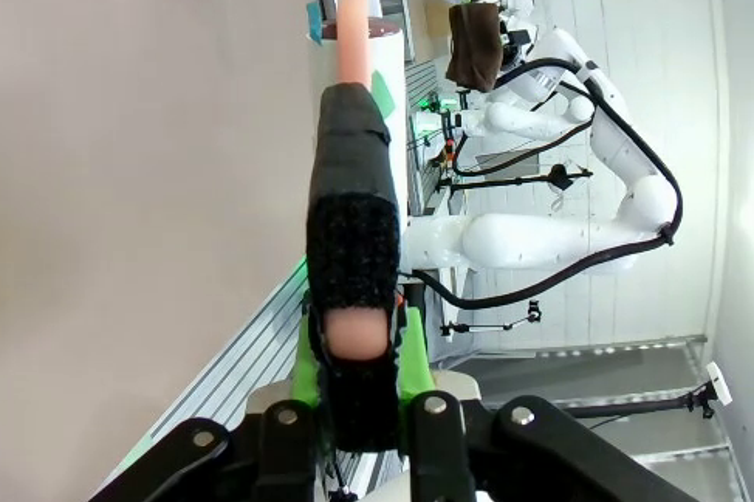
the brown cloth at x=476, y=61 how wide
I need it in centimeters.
From the image, the width of the brown cloth at x=476, y=61 is estimated at 8.7 centimeters.
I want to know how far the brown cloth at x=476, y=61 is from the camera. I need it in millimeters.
The distance from the camera to the brown cloth at x=476, y=61 is 913 millimeters.
